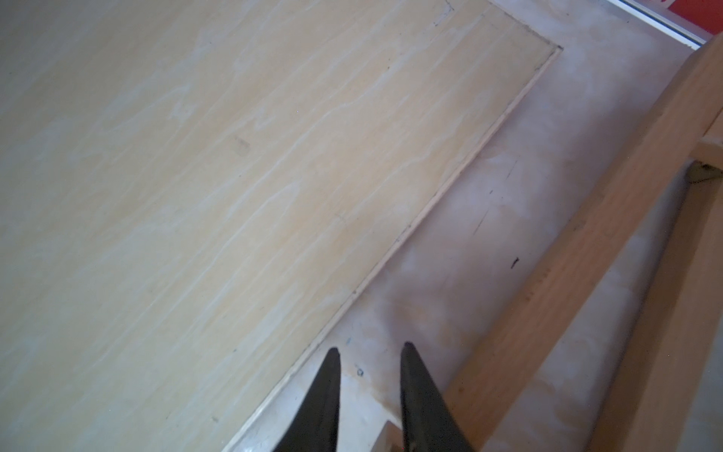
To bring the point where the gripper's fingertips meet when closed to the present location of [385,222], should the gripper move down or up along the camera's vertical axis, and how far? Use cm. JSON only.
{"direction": "up", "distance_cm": 5.1}

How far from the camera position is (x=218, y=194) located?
0.137 metres

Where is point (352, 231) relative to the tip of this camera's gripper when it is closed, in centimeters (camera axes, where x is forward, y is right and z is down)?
(4.0, -0.7, -4.6)

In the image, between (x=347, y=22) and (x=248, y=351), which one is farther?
(x=347, y=22)

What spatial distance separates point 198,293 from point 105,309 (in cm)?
4.6

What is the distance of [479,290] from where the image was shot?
13.2 centimetres

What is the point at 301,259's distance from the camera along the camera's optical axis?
5.19 inches

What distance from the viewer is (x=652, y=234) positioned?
0.440ft

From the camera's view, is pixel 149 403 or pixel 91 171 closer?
pixel 149 403

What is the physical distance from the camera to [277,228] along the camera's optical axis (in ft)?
0.440

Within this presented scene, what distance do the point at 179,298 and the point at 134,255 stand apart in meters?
0.033

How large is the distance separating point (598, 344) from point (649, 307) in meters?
0.030

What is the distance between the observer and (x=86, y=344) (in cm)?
12.4

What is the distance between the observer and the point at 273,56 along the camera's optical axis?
0.486ft

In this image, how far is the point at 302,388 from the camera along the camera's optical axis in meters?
0.124

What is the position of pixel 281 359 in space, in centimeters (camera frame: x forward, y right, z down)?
(12.5, -4.1, 6.3)

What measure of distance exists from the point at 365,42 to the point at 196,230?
13.6 cm

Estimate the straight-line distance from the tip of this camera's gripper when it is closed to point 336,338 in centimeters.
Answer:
3.6

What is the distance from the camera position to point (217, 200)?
13.7 centimetres

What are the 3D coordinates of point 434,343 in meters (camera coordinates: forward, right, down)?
(0.128, 0.036, 0.057)

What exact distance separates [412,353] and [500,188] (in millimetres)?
100

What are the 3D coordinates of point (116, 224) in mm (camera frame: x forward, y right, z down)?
(134, -131, 1)

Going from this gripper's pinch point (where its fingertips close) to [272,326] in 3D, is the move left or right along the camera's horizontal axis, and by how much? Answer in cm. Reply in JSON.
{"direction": "left", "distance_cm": 4.6}

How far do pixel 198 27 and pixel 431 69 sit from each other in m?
0.144
